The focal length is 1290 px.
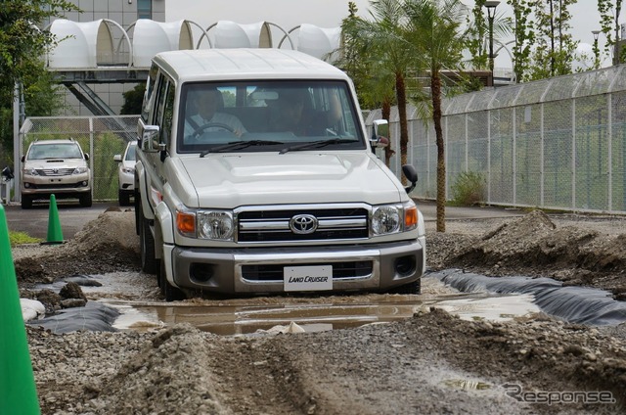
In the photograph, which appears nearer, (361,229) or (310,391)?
(310,391)

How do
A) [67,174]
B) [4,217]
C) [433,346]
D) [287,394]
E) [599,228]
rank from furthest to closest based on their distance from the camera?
[67,174]
[599,228]
[433,346]
[287,394]
[4,217]

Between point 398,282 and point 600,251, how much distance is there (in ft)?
9.86

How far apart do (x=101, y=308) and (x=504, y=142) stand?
72.1 ft

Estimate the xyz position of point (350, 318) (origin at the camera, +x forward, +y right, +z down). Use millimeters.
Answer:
(9305, 271, 798)

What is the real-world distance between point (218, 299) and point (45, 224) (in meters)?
18.0

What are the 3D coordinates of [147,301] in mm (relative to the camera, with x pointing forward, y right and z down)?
(10812, -1385, 788)

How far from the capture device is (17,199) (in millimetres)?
40969

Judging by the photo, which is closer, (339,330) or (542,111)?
(339,330)

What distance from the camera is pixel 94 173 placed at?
42281mm

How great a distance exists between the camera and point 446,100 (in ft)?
117

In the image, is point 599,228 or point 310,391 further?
point 599,228

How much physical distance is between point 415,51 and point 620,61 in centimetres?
3357

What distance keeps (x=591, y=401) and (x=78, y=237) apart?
12423mm

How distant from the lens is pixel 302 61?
12234 mm

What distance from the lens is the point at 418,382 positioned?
246 inches

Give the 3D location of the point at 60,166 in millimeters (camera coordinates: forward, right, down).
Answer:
(36125, -7057, -1133)

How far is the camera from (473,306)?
33.1ft

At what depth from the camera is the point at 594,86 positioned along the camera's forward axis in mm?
25312

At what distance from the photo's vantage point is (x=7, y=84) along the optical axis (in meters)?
23.4

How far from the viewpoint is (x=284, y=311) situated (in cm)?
966

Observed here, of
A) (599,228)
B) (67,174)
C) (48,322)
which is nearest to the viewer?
(48,322)

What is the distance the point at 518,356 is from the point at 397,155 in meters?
36.1
